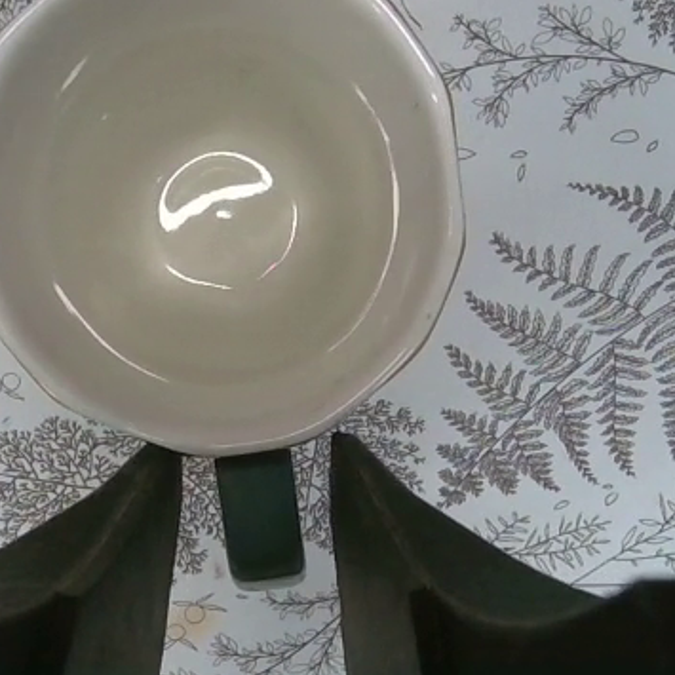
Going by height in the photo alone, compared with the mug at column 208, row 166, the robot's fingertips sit lower.
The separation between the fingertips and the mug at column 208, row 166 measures 0.056 m.
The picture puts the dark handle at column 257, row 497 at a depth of 0.139 m.
